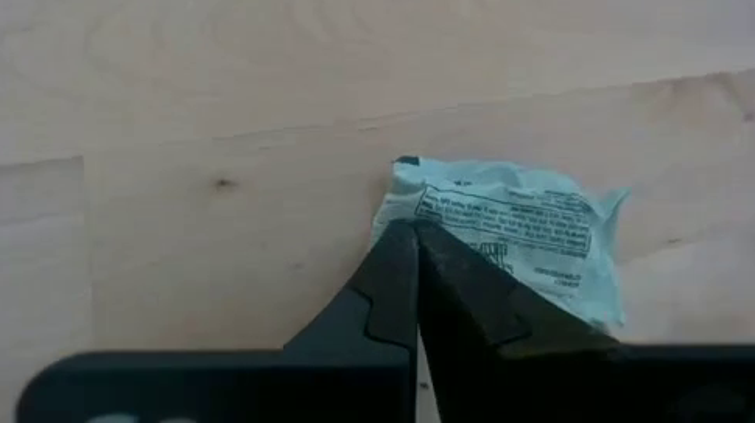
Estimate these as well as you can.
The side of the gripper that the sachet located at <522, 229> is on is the right.
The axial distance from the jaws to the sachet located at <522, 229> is 0.6 centimeters.
